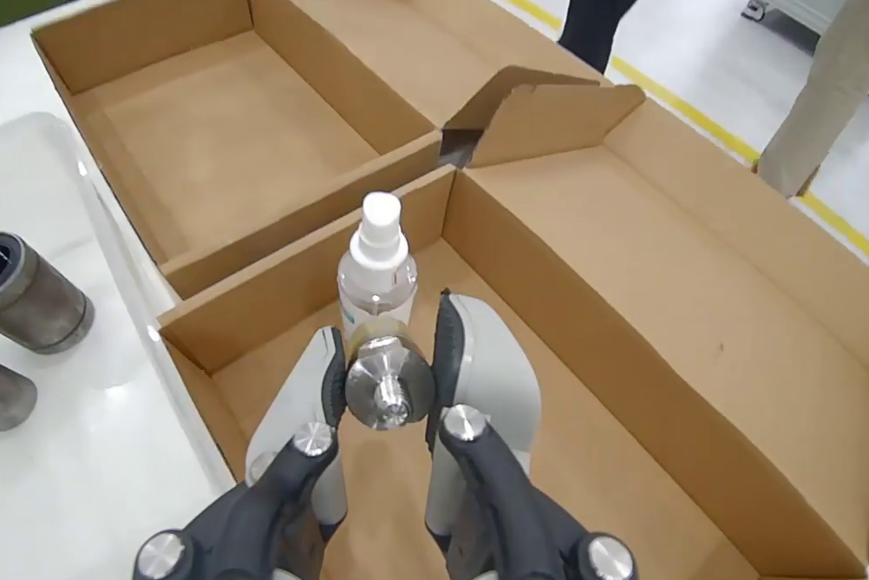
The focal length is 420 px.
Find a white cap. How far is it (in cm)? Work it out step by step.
Pixel: (377, 246)
Endpoints: (378, 192), (378, 280)
Apparent span = 280 - 192 = 88 px
Real span ≈ 3.8 cm
Depth = focal length * real span / apparent span = 420 * 3.8 / 88 = 18.1 cm
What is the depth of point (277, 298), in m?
0.260
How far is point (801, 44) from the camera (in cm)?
164.7
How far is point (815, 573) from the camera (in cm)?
19.9
